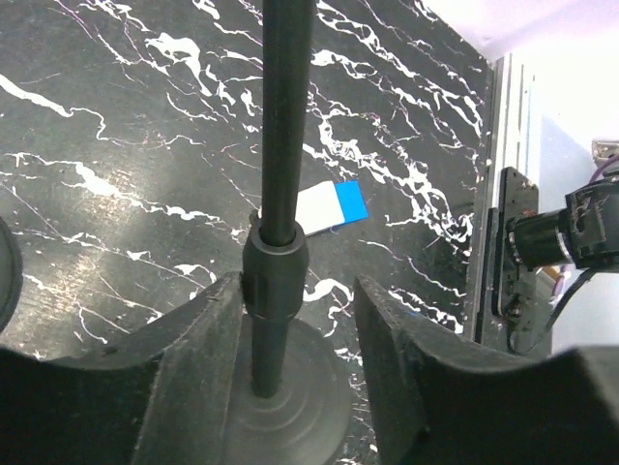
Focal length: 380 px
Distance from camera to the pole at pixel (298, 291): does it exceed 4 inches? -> yes
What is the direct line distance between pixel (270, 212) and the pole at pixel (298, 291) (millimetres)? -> 37 millimetres
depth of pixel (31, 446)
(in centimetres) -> 3.8 centimetres
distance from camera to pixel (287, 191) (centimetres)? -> 10.7 centimetres
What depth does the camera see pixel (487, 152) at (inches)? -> 19.4 inches
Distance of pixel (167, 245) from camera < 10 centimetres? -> no
